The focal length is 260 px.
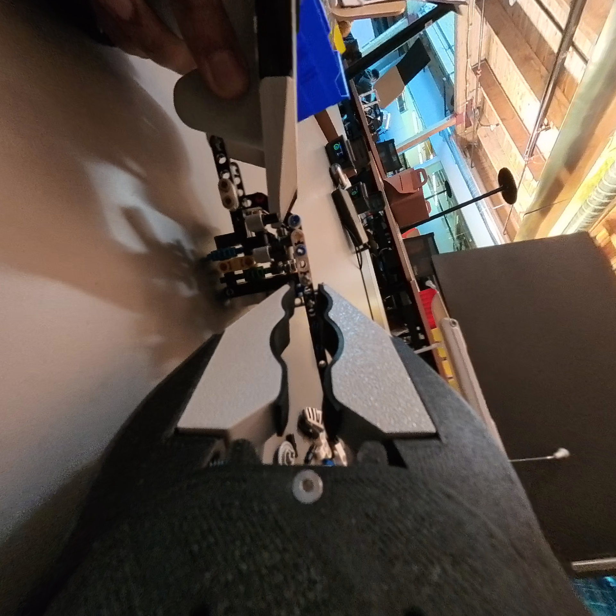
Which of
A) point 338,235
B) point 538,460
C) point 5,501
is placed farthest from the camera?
point 338,235

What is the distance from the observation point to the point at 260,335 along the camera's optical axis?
9.4 centimetres

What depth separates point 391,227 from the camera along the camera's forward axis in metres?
1.94

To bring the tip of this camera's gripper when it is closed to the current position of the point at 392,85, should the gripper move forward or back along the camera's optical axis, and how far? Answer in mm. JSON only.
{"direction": "forward", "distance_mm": 2121}

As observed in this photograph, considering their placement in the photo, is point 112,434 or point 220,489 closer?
point 220,489

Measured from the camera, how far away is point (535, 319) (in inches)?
16.45

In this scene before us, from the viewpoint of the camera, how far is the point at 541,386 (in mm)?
382

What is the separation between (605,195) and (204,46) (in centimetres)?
415.9

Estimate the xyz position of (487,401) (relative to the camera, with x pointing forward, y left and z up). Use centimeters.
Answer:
(38.1, -26.5, -13.8)

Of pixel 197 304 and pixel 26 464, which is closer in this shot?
pixel 26 464

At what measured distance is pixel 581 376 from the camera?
38.2cm

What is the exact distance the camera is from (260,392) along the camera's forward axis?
0.07 metres

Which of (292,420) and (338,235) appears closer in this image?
(292,420)

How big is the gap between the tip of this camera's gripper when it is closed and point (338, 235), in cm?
38.8

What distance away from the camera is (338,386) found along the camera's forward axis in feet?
0.25

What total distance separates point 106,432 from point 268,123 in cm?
14.6

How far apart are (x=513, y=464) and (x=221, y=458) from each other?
1.490 ft

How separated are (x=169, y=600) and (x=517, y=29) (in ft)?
23.98

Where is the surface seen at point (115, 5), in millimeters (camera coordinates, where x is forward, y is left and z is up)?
(113, 84, 132)

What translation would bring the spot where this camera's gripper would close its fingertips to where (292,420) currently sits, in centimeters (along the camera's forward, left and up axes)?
(4.9, 1.2, -10.2)

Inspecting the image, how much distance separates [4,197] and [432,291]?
1.91m

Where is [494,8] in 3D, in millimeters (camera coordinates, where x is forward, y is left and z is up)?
(4578, -3299, 5300)

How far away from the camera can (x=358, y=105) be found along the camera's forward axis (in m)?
2.30

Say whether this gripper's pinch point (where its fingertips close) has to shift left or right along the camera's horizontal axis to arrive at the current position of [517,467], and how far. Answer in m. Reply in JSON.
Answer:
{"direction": "right", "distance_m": 0.284}

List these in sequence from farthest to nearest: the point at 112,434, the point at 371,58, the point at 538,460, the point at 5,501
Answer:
the point at 371,58
the point at 538,460
the point at 112,434
the point at 5,501

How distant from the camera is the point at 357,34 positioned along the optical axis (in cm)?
419.8

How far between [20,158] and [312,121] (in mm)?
639
